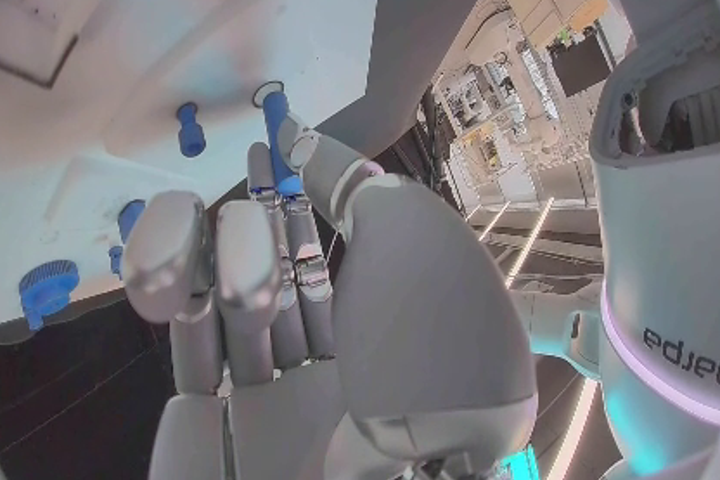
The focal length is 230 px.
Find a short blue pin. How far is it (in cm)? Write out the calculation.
Pixel: (191, 129)
Edge pixels: (189, 102), (193, 156)
Span in pixels = √((193 - 189)² + (156 - 102)²) = 54 px
Real span ≈ 2.3 cm
Distance = focal length · real span / span in pixels = 230 · 2.3 / 54 = 9.8 cm
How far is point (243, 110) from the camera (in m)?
0.133
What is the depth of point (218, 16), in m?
0.071
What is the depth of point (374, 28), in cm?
14.5
